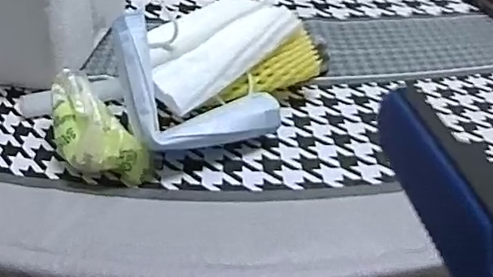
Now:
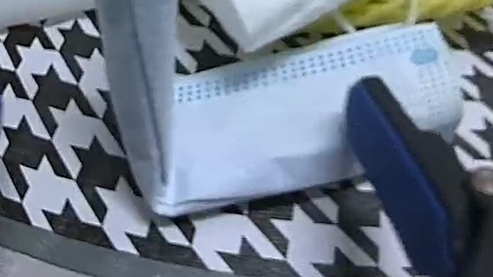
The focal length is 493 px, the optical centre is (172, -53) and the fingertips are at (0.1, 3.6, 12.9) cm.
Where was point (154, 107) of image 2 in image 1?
[146, 140]
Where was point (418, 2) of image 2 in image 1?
[254, 87]
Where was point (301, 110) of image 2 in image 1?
[204, 133]
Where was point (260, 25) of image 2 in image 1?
[184, 105]
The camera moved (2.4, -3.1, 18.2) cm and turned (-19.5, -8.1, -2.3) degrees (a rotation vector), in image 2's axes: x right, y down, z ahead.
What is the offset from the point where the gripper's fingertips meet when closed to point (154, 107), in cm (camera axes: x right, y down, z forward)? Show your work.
Match in image 1: (146, 140)
Lens distortion: too large to triangulate
Estimated depth ~ 9.7 cm
Right of the camera ~ -0.4 cm
Down from the camera ~ 3.3 cm
From the fingertips = (right, down, depth) - fingertips = (-0.4, 3.3, 9.7) - (0.1, 3.6, 12.9) = (-0.5, -0.3, -3.2) cm
Between the fingers? maybe
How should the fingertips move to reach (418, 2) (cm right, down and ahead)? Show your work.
Match in image 1: (254, 87)
Lens distortion: too large to triangulate
Estimated depth ~ 13.3 cm
Right of the camera ~ 7.3 cm
Down from the camera ~ 1.6 cm
From the fingertips = (right, down, depth) - fingertips = (7.3, 1.6, 13.3) - (0.1, 3.6, 12.9) = (7.2, -2.0, 0.4) cm
Between the fingers? no
